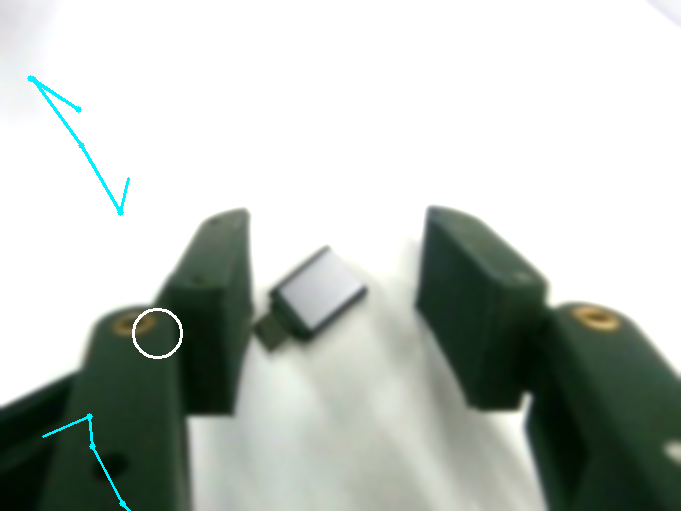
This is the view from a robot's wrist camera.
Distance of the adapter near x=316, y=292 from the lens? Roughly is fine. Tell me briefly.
104 millimeters.

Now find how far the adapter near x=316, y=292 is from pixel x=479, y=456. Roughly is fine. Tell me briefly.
49 millimeters or so.

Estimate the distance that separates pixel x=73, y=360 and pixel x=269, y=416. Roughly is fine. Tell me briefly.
It's about 50 millimeters.

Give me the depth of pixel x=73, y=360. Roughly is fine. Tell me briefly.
Pixel x=73, y=360 sits about 107 millimeters away.

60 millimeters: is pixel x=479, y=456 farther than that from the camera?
yes

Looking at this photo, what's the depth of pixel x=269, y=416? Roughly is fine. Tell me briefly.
I'd estimate 102 millimeters.

